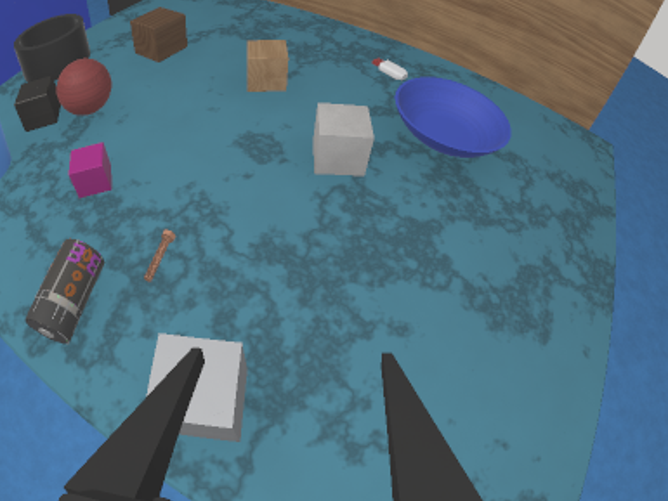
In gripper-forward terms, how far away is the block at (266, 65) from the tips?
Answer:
11.9 inches
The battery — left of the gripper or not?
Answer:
yep
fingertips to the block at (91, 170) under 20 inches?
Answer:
yep
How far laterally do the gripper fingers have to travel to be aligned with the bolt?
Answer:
left: 4.2 inches
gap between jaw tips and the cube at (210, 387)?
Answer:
2.8 inches
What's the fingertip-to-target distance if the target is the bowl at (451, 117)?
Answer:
13.7 inches
